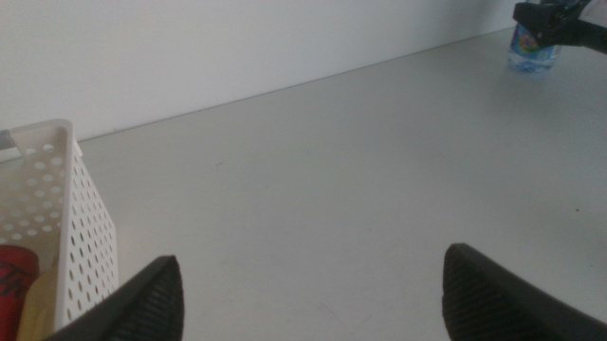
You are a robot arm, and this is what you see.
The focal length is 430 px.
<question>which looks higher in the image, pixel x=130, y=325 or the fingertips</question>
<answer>The fingertips are higher in the image.</answer>
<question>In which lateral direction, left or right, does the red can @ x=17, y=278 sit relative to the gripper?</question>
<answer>Going by the photo, left.</answer>
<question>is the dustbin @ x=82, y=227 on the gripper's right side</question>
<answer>Nope.</answer>
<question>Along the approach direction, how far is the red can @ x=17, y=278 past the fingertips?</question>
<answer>222 mm along the approach axis.</answer>
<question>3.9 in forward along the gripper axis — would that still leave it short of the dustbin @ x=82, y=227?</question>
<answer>Yep.</answer>
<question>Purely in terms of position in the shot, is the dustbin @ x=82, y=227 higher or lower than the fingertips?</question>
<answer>In the shot, the dustbin @ x=82, y=227 appears higher than the fingertips.</answer>
